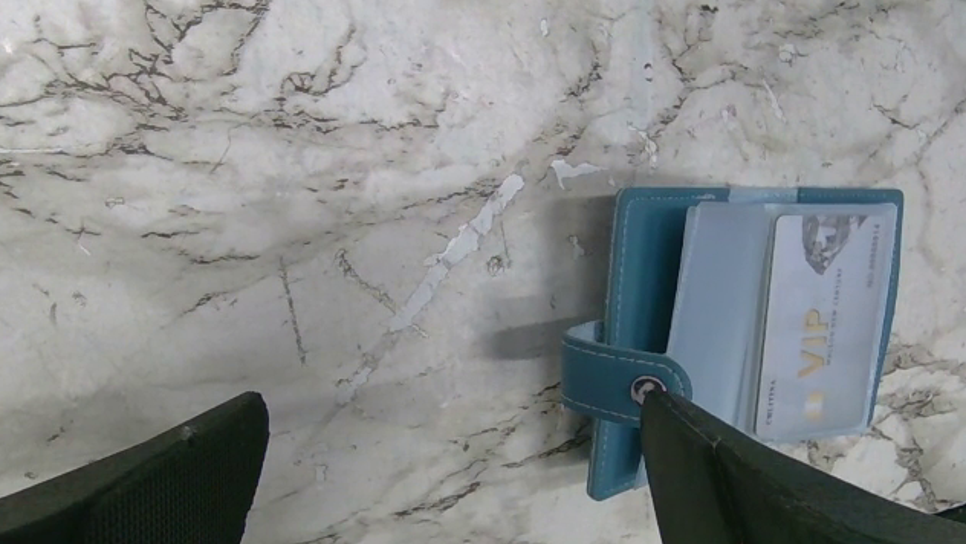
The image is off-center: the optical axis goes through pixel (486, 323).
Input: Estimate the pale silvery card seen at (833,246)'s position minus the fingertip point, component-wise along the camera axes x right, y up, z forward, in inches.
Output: (5.5, 1.9, 4.0)
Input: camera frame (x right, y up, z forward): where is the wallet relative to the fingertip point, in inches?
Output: (1.7, 0.3, 1.5)
